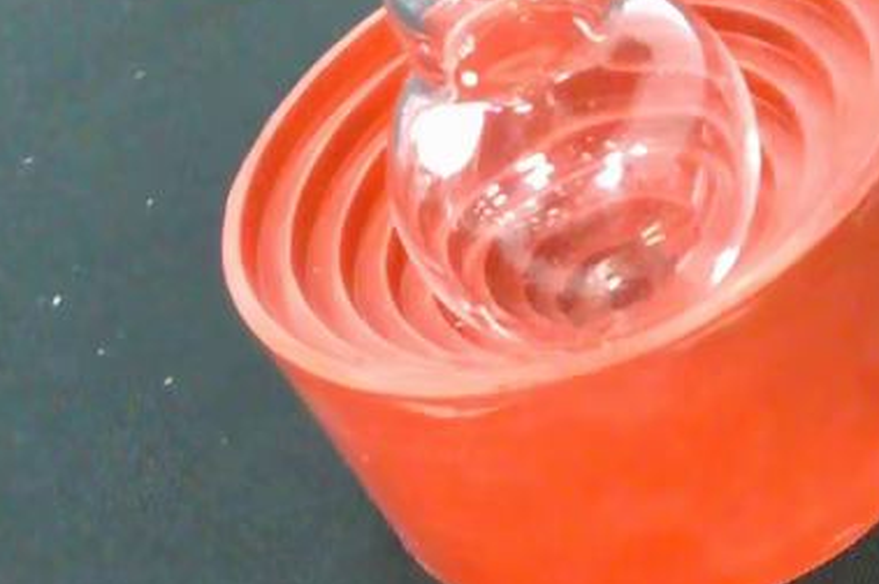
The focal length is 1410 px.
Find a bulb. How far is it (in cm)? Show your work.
Location: (571, 163)
Opposite edges: (389, 148), (755, 122)
Apparent size = sqrt((755 - 389)^2 + (148 - 122)^2) = 367 px
Physical size: about 4.6 cm
Distance from the camera = focal length * physical size / apparent size = 1410 * 4.6 / 367 = 17.7 cm
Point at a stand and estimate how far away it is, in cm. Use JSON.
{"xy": [685, 441], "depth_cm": 15.9}
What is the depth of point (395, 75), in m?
0.206
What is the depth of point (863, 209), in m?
0.153
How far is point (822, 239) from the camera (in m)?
0.150
